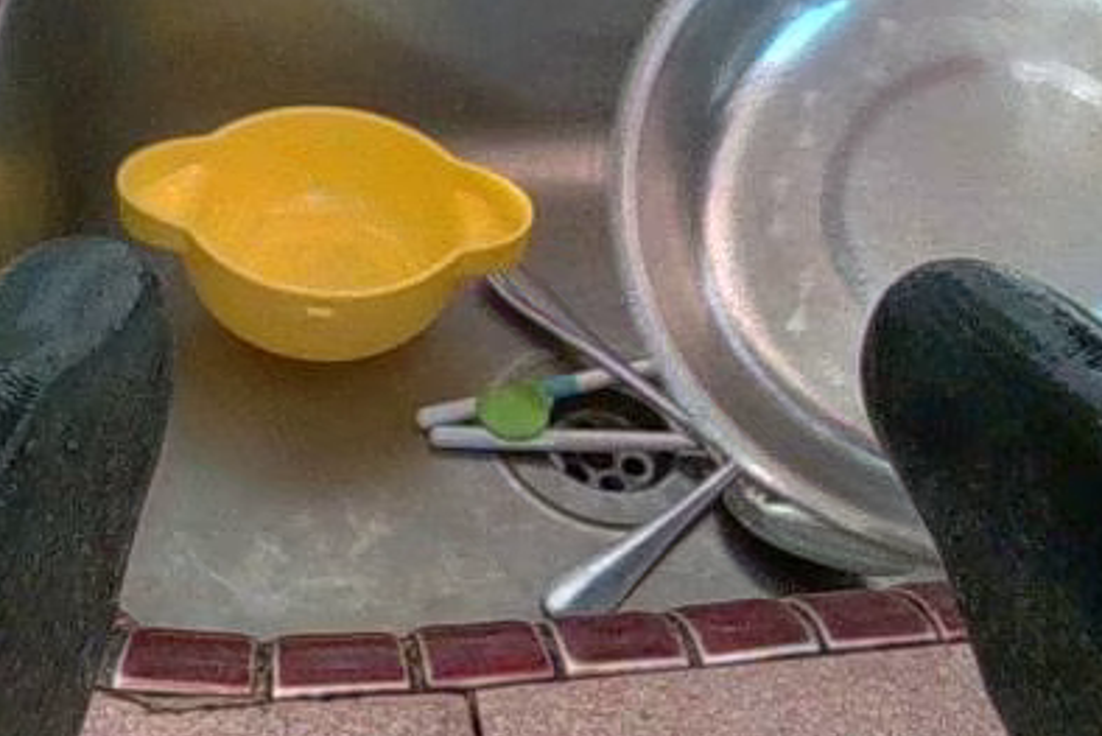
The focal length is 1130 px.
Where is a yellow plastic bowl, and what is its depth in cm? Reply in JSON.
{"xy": [320, 225], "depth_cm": 40.9}
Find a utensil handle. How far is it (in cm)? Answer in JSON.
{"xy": [599, 583], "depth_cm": 35.6}
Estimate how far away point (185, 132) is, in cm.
42.2
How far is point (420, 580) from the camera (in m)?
0.35
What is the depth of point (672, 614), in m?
0.16
